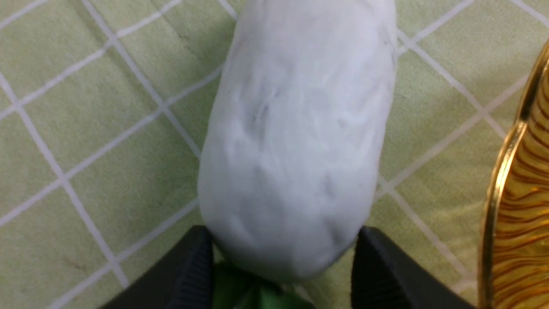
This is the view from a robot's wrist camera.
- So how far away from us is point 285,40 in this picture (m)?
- The depth is 0.106 m.
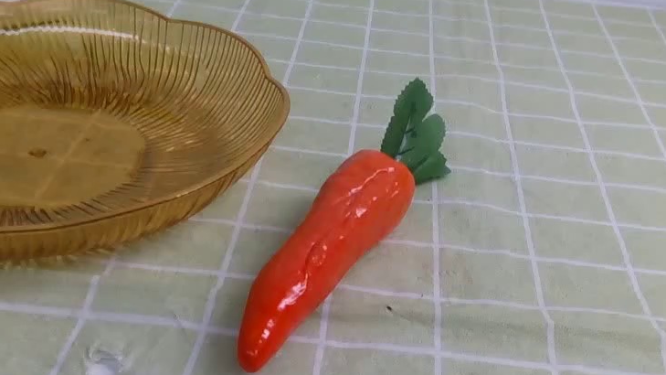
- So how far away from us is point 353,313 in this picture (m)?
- The depth is 0.362 m.
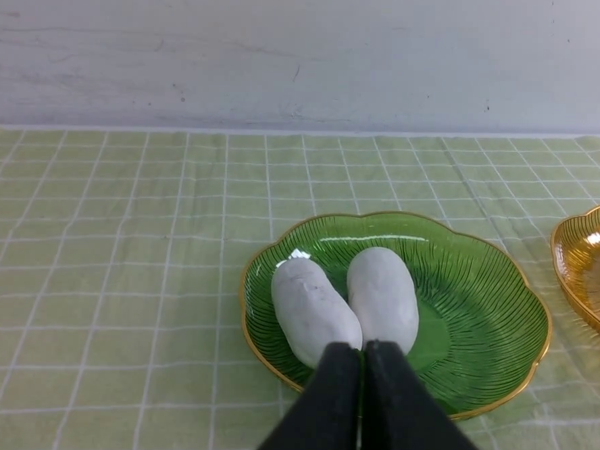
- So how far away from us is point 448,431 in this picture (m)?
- The depth is 0.082 m.
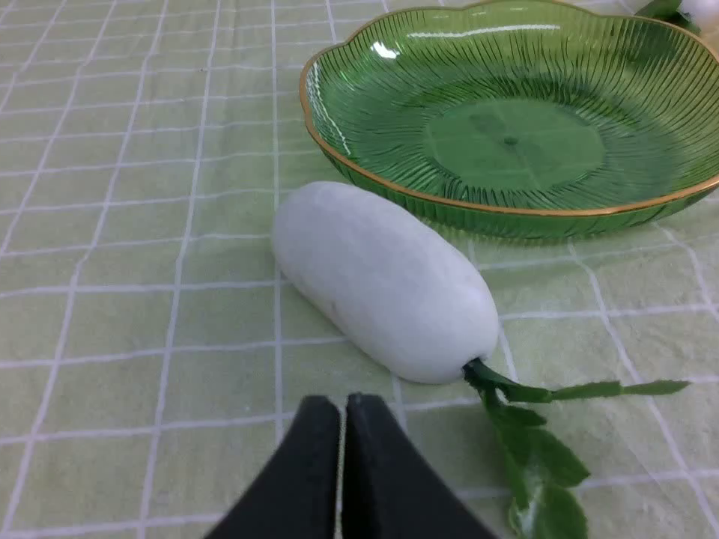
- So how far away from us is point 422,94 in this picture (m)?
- The depth is 0.445 m.
